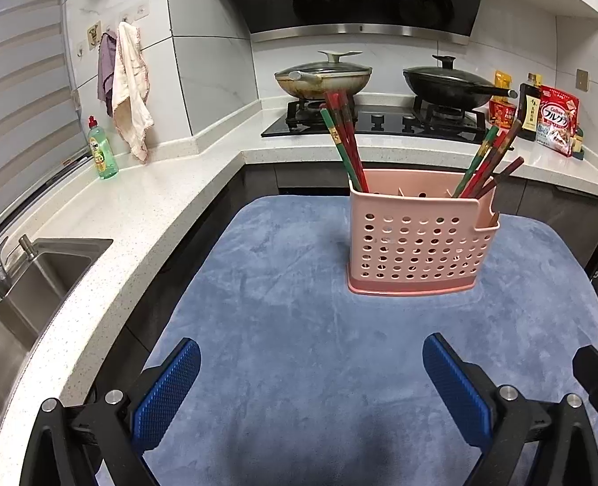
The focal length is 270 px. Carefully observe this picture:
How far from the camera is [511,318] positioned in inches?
10.62

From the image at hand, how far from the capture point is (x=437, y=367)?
0.090 meters

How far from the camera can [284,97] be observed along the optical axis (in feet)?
3.568

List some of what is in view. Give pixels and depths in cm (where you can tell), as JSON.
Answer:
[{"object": "blue-grey cloth mat", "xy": [308, 324], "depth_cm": 31.0}, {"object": "white counter", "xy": [140, 218], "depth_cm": 45.3}, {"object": "pink perforated utensil holder", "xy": [419, 246], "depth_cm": 28.0}, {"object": "steel sink", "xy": [20, 298]}, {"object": "green soap bottle", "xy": [102, 151], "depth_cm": 68.1}]

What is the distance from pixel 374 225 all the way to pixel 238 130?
0.739 m

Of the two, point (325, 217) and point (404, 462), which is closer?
point (404, 462)

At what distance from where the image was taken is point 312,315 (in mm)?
320

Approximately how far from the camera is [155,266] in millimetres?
381

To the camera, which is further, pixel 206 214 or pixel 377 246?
pixel 206 214

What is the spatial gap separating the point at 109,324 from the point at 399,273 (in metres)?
0.375

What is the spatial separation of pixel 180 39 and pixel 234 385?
0.786m

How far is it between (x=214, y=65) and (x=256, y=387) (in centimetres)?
89.0

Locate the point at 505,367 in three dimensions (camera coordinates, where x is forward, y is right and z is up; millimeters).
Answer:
(221, 237, -140)

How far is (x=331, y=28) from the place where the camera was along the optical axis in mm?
817

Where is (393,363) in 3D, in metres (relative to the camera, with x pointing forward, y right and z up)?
(0.258, 0.100, -0.127)

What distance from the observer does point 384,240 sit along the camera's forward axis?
0.939 ft

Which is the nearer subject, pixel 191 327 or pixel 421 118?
pixel 191 327

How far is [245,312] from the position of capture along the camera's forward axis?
1.092 ft
